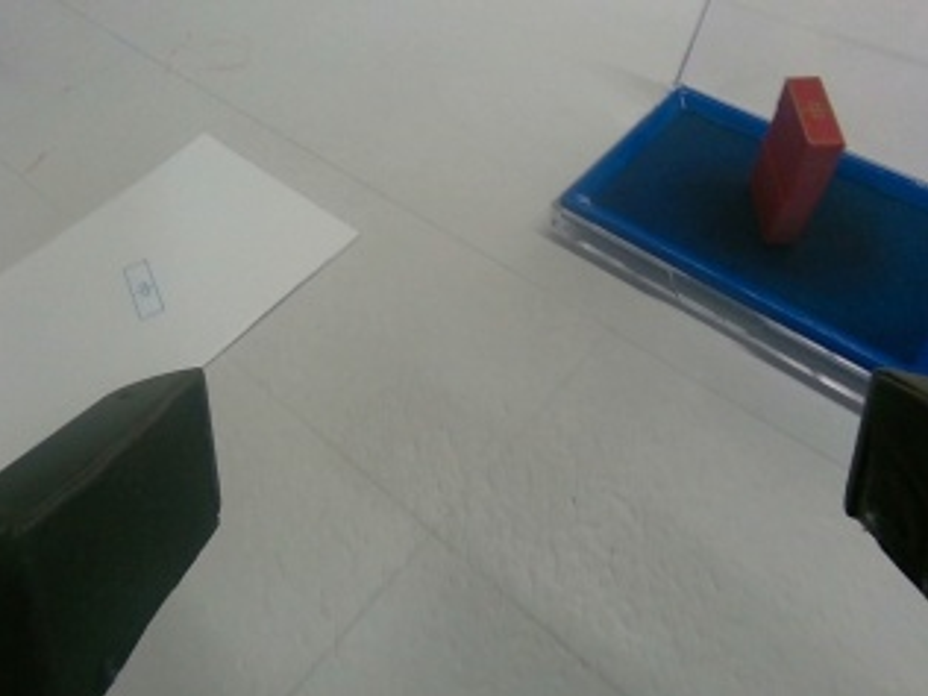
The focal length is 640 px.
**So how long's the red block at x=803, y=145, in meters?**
0.049

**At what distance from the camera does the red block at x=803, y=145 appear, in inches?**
7.5

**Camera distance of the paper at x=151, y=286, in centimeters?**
25.0

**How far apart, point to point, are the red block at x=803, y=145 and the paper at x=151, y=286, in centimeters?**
23.5

